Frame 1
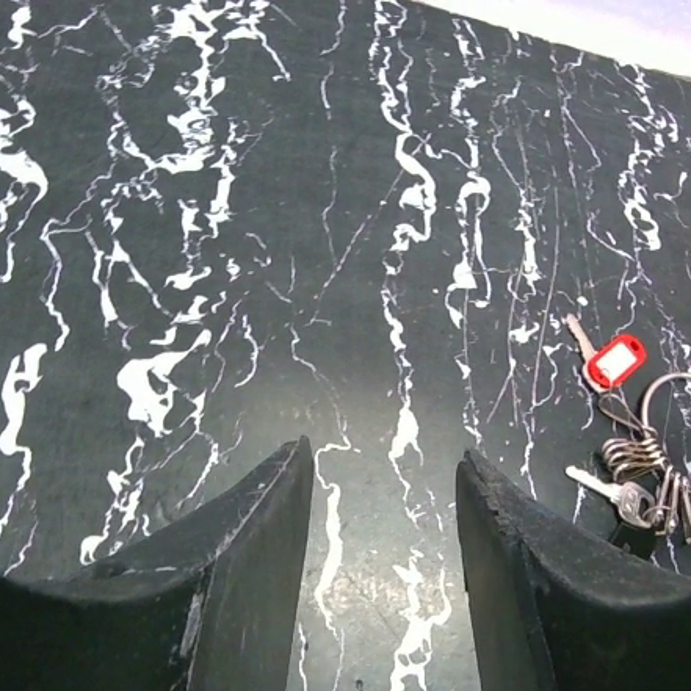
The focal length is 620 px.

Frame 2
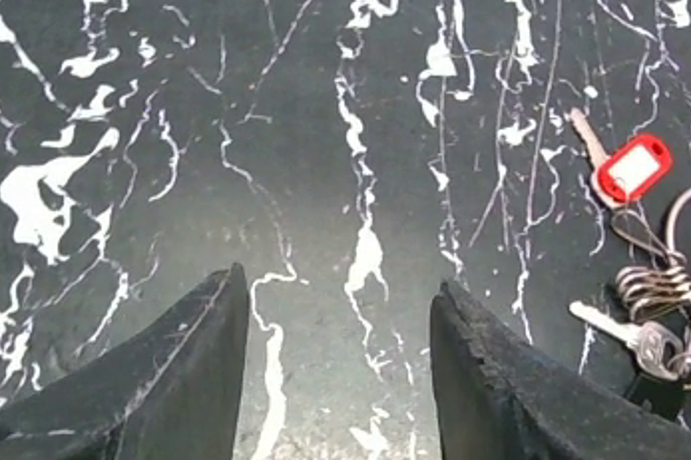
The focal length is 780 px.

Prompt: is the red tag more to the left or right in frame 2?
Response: right

